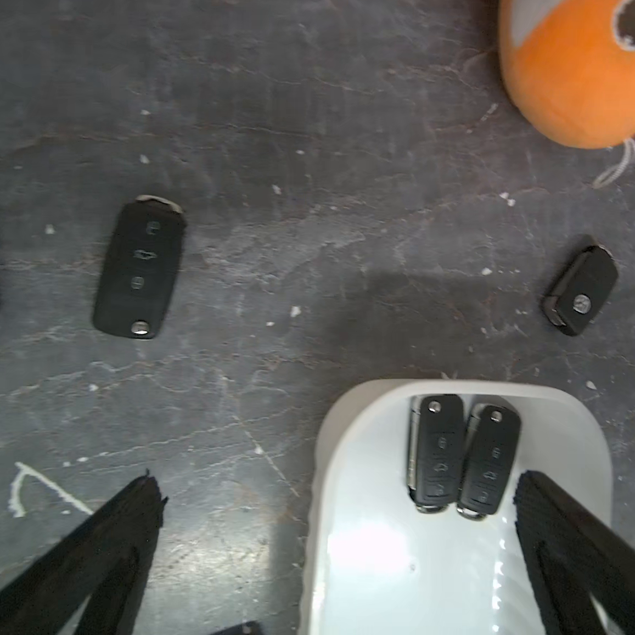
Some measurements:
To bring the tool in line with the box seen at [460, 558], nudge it right.
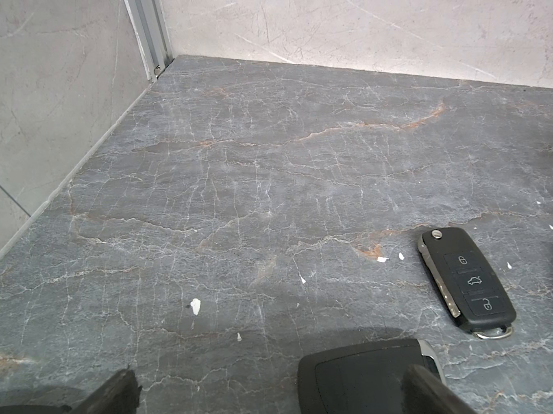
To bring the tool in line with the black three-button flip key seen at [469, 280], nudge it right.
